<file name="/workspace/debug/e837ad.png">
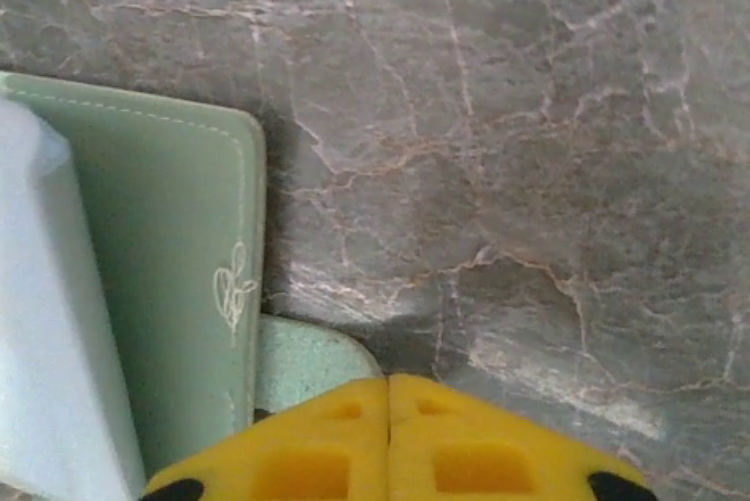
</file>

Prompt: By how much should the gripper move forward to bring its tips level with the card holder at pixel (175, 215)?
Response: Approximately 0.036 m.

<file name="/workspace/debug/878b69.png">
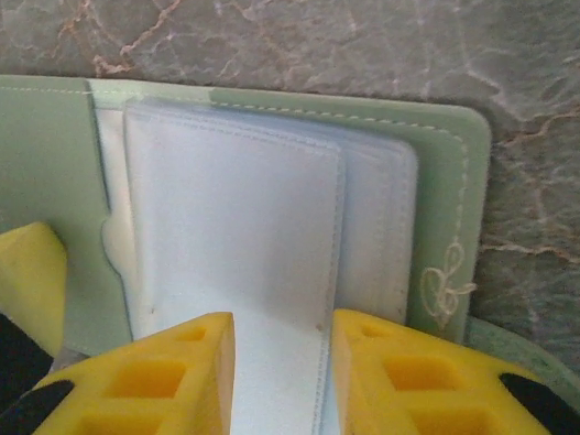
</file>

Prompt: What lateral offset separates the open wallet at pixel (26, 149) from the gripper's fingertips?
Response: 0.085 m left.

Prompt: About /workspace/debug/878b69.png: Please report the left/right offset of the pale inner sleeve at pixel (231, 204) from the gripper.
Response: 0.011 m left.

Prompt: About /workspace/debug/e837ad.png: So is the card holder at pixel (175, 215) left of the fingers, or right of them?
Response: Left.

